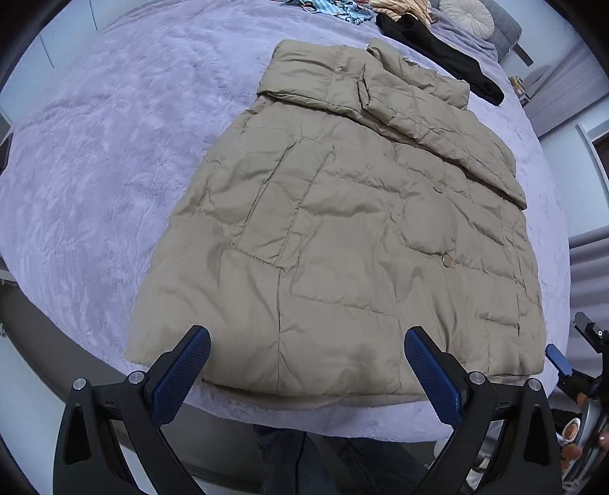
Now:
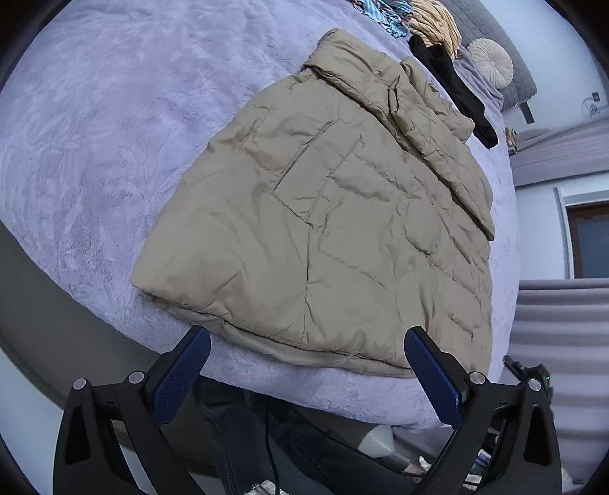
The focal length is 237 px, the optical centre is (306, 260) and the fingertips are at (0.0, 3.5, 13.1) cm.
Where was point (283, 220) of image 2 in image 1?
[246, 274]
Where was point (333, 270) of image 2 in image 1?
[309, 312]
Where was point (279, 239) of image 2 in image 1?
[241, 296]
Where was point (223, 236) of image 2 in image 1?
[181, 311]
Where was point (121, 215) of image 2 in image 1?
[118, 299]
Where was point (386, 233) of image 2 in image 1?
[380, 249]
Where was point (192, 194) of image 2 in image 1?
[154, 275]
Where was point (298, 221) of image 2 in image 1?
[267, 268]
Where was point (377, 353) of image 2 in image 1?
[374, 389]
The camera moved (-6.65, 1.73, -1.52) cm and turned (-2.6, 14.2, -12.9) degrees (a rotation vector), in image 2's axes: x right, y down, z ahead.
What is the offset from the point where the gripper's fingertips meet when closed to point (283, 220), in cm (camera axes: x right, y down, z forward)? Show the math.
Same point in image 1: (246, 274)
Lens distortion: small
With the camera's turn undone = (246, 274) rotated by (2.6, -14.2, 12.9) degrees = (178, 242)
Parallax in x = 178 - 283 = -105 px
Pixels from centre = 178 - 306 = -128 px
Depth = (focal length * move right - pixels from centre * move ahead) / parallax = (237 * (-6.65) - (-128) * (-1.52)) / (-105) = (-1576.05 - 194.56) / (-105) = -1770.61 / (-105) = 16.9 cm
Right of the camera = (x - centre x) * depth / focal length = (283 - 306) * 16.9 / 237 = -1.6 cm
Down from the camera = (y - centre y) * depth / focal length = (220 - 260) * 16.9 / 237 = -2.9 cm
Offset = (right, down, depth) - fingertips = (-1.6, -2.9, 16.9) - (0.0, 3.5, 13.1) = (-1.6, -6.4, 3.8) cm
Between the fingers? no
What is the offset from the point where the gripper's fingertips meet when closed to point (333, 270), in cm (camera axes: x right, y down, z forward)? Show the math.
Same point in image 1: (309, 312)
Lens distortion: small
With the camera's turn undone = (309, 312) rotated by (2.6, -14.2, 12.9) degrees = (239, 295)
Parallax in x = 239 - 333 = -94 px
Pixels from centre = 239 - 306 = -67 px
Depth = (focal length * move right - pixels from centre * move ahead) / parallax = (237 * (-6.65) - (-67) * (-1.52)) / (-94) = (-1576.05 - 101.84) / (-94) = -1677.89 / (-94) = 17.8 cm
Right of the camera = (x - centre x) * depth / focal length = (333 - 306) * 17.8 / 237 = 2.0 cm
Down from the camera = (y - centre y) * depth / focal length = (270 - 260) * 17.8 / 237 = 0.8 cm
Offset = (right, down, depth) - fingertips = (2.0, 0.8, 17.8) - (0.0, 3.5, 13.1) = (2.0, -2.7, 4.7) cm
Between the fingers? no
